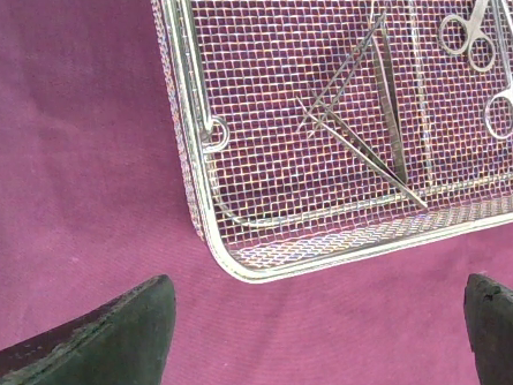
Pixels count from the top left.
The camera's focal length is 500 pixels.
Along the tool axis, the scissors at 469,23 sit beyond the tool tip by 26.0 cm.
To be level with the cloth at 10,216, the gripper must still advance 8.2 cm.
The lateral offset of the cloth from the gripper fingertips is 15.7 cm to the left.
